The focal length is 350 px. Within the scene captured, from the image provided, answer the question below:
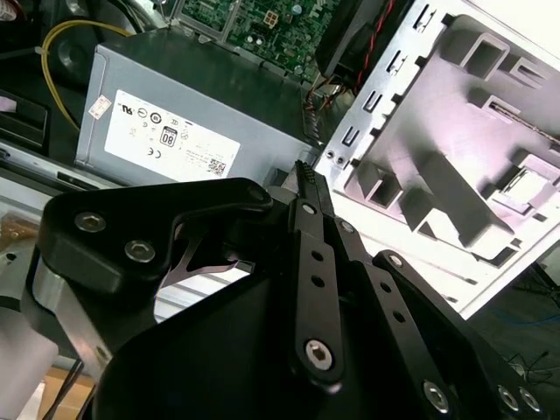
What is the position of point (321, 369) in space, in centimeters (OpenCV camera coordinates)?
(0.8, 3.0, 6.3)

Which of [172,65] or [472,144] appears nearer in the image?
[172,65]

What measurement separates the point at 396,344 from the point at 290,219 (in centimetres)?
5.3

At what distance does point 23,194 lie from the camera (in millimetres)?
225

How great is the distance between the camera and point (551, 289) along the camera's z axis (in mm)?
1150

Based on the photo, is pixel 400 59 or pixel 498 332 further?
pixel 498 332

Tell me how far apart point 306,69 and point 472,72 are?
150 mm

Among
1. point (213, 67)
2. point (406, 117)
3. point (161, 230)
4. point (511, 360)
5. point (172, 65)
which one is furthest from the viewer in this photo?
point (511, 360)

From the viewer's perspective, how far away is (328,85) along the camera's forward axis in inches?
11.39

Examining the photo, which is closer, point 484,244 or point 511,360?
point 484,244

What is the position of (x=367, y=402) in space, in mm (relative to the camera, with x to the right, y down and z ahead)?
(18, 39, 68)

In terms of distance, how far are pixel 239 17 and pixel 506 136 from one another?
296 millimetres

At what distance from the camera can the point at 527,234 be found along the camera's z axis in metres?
0.434

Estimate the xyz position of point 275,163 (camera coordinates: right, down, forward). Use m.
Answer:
(-0.002, -0.028, 0.221)

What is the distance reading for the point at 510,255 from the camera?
39.5cm

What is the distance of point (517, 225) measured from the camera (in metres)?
0.422

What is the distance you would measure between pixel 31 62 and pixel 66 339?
0.343 meters

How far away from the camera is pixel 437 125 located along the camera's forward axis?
359 mm

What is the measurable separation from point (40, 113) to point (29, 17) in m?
0.136

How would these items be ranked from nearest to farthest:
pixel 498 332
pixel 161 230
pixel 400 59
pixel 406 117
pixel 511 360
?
pixel 161 230, pixel 400 59, pixel 406 117, pixel 498 332, pixel 511 360

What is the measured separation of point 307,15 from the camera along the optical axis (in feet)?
0.985

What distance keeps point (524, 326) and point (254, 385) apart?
218.3cm

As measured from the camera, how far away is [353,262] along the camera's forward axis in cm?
10.7
